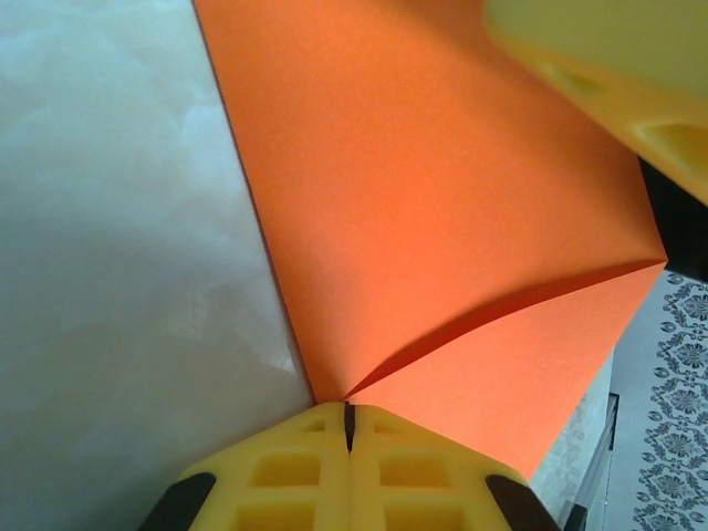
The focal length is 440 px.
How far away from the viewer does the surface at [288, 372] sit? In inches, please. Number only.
3.4
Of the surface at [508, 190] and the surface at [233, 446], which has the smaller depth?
surface at [233, 446]
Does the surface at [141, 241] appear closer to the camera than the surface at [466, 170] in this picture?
Yes
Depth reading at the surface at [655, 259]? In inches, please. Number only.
4.3
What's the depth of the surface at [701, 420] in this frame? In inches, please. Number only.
20.1
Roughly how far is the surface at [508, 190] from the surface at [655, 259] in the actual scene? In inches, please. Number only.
1.9
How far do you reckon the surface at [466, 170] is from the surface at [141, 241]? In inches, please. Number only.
2.5
